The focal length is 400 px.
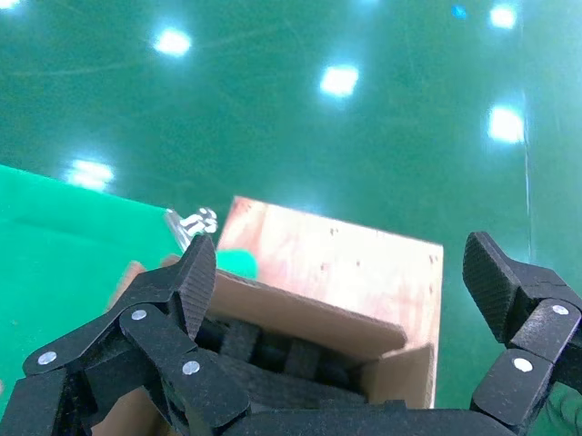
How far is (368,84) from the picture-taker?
62.7 centimetres

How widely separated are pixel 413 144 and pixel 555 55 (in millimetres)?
343

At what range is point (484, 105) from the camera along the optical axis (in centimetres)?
62.8

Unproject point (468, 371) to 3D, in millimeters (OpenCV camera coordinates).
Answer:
(227, 196, 489)

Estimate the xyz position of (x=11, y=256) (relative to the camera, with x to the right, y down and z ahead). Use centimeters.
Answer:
(-34.6, 4.8, 51.0)

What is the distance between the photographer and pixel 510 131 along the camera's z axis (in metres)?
0.614

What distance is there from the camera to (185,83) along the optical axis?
0.609m

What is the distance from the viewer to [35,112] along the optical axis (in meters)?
0.581

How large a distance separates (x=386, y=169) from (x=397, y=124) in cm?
8.0

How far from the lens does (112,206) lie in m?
0.539

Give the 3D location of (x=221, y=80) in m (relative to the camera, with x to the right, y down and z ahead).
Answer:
(-0.105, -0.210, 0.614)

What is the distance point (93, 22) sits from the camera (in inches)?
25.00

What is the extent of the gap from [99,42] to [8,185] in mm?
254

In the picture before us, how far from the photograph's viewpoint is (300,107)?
60.5 centimetres

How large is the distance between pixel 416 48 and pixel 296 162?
301mm

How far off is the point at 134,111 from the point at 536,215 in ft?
2.013

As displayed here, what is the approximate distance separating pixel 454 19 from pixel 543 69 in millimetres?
179

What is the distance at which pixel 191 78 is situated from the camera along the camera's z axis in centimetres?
61.2
